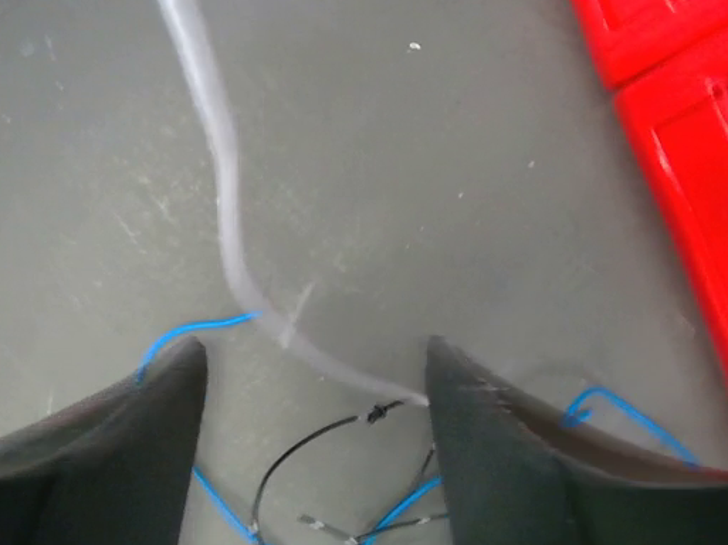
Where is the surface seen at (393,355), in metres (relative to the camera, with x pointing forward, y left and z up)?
(0.211, -0.011, -0.031)

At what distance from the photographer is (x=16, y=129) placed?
0.230 m

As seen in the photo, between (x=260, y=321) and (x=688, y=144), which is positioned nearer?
(x=688, y=144)

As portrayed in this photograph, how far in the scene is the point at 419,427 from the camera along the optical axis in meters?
0.209

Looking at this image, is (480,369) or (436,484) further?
(436,484)

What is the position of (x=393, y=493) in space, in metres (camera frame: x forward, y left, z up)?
(0.210, -0.011, -0.083)

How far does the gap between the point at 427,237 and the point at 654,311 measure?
0.084 m

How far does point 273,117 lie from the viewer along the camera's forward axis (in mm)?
219

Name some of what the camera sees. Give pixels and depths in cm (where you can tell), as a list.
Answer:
- blurred white cable (214, 141)
- red tray (700, 141): 16.2 cm

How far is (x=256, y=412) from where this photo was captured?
0.216 metres

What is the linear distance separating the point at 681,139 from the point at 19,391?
0.262 metres

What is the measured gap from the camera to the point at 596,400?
8.02 inches

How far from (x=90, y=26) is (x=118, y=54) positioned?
19 mm

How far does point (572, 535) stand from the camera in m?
0.065

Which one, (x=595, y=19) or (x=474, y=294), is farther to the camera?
(x=474, y=294)

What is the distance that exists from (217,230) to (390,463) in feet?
0.369

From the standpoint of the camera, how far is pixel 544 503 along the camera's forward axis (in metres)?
0.074

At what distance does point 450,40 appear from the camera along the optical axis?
0.698ft
